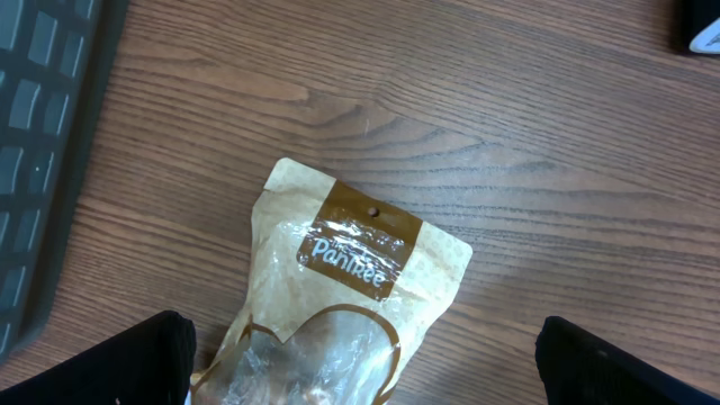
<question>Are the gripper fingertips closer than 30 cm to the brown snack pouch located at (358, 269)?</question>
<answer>Yes.</answer>
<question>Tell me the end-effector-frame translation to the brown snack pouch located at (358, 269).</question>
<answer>Left by 0.2 cm / down by 7.9 cm / forward by 13.5 cm.</answer>
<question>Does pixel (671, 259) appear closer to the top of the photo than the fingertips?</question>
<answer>Yes.</answer>
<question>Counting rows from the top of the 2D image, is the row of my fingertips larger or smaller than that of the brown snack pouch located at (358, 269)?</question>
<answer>Larger.</answer>
